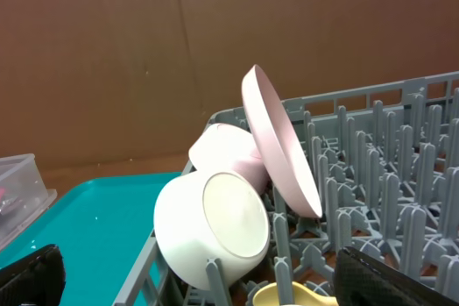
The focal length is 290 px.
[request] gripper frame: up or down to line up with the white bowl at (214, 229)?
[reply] It's down.
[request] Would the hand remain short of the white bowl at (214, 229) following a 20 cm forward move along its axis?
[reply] No
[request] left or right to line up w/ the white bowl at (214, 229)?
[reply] Hmm, right.
